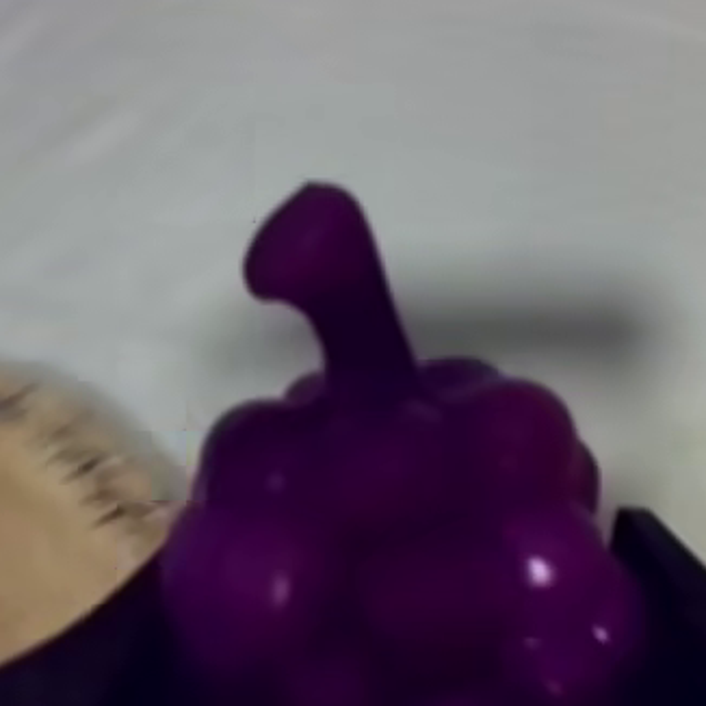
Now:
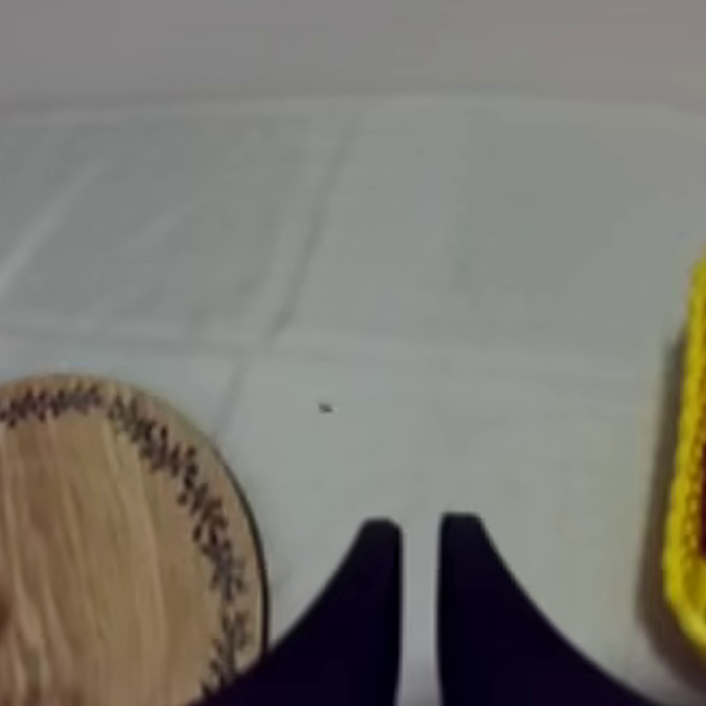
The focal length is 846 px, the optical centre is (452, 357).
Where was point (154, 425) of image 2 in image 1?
[107, 458]
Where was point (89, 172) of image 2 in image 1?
[4, 42]
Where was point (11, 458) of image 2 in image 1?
out of view
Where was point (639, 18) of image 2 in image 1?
out of view
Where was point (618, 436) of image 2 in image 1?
[698, 515]
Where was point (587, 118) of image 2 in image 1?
[691, 34]
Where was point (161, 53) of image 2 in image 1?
out of view
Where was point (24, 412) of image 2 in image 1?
out of view
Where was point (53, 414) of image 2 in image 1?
out of view
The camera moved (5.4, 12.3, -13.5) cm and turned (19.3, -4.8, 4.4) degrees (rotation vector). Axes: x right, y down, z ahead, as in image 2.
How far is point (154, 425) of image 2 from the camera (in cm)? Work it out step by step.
Same point in image 1: (107, 458)
Lens distortion: too large to triangulate
Depth by eye ≈ 44.3 cm
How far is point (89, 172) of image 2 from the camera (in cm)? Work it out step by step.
Same point in image 1: (4, 42)
Lens distortion: too large to triangulate
Depth by eye ≈ 56.8 cm
